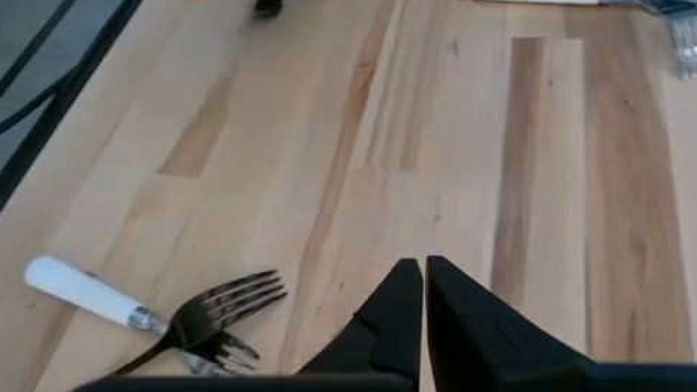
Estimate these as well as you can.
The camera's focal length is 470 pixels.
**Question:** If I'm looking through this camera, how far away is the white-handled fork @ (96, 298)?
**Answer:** 10.3 inches or so.

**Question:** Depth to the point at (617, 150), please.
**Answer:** Its depth is about 9.7 inches.

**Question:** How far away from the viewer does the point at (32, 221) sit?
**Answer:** 12.1 inches from the camera.

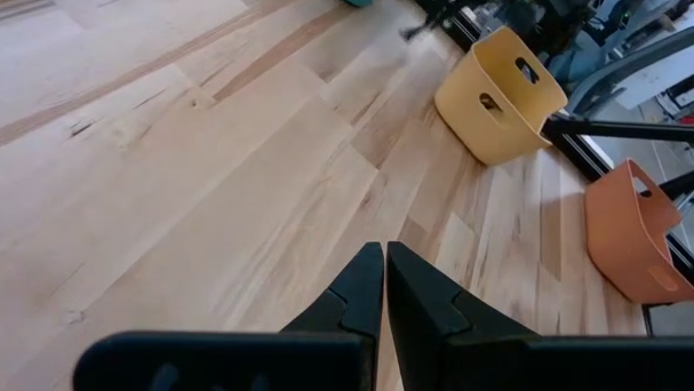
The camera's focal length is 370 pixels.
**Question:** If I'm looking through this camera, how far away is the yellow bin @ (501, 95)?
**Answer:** 15.7 inches or so.

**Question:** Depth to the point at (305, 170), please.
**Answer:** Its depth is about 11.7 inches.

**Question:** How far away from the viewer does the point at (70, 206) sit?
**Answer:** 7.7 inches from the camera.

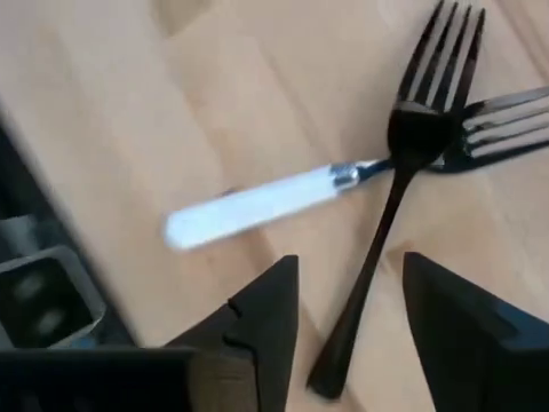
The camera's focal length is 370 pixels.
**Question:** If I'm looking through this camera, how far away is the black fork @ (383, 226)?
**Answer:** 5.8 inches or so.

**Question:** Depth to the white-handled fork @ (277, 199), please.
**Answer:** Its depth is about 6.3 inches.

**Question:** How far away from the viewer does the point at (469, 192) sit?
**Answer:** 5.4 inches from the camera.

